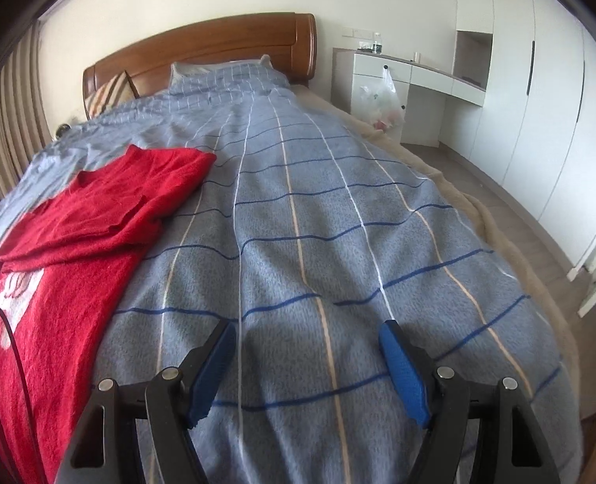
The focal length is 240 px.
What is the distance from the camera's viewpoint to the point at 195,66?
116.0 cm

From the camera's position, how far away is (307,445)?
7.3 centimetres

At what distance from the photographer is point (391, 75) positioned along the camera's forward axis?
119.1 centimetres

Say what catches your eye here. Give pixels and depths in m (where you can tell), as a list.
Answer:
- sweater [79, 242]
- bedspread [342, 227]: 0.170 m
- plastic bag [382, 97]: 1.256 m

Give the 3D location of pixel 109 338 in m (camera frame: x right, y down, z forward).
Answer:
(-0.111, 0.053, 0.101)

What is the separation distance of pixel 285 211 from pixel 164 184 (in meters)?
0.136

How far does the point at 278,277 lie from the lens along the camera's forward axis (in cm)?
13.6

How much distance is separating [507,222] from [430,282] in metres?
1.637

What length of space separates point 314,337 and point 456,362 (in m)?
0.072

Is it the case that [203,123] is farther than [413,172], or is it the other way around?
[203,123]

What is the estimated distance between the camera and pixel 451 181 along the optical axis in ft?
4.841

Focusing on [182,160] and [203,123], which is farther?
[203,123]

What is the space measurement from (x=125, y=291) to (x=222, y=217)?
0.099 m

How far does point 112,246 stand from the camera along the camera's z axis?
14.5 centimetres

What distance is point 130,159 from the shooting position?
0.285m

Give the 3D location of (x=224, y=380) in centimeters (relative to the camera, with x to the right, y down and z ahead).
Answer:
(-3.5, 6.4, 9.6)

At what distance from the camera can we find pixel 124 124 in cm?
76.6

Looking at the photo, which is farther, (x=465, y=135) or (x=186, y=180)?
(x=465, y=135)
